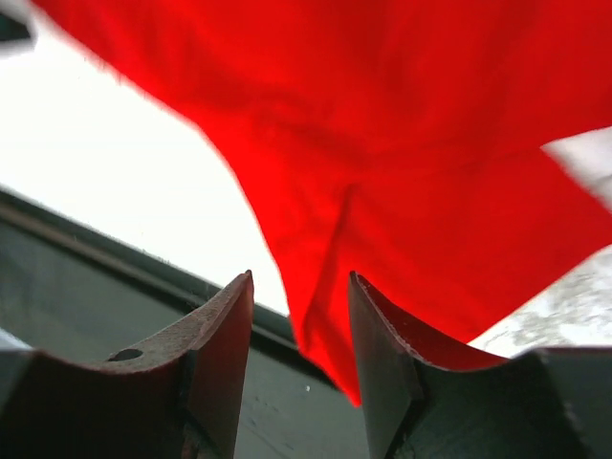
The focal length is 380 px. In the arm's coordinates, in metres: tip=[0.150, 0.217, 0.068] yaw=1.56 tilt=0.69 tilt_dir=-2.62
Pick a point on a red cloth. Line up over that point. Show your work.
Red cloth: pixel (379, 128)
Where the gripper would land: (340, 242)
Gap right in the image ≈ 0.018 m
Gap up in the image ≈ 0.058 m
Image right, in the arm's axes = (cos(yaw), sin(yaw)) = (cos(1.56), sin(1.56)) = (0.011, 1.000)
Image up, in the arm's axes = (-sin(yaw), cos(yaw)) = (-1.000, 0.011)
Move = gap right × image right + gap up × image up = 0.018 × (0.011, 1.000) + 0.058 × (-1.000, 0.011) = (-0.058, 0.019) m
Goal = tip + move = (0.150, 0.217) + (-0.058, 0.019) = (0.092, 0.236) m
Distance to move = √((-0.058)² + 0.019²) = 0.061 m
Lined up to begin with (within 0.02 m)? 0.061 ≥ 0.02, so no
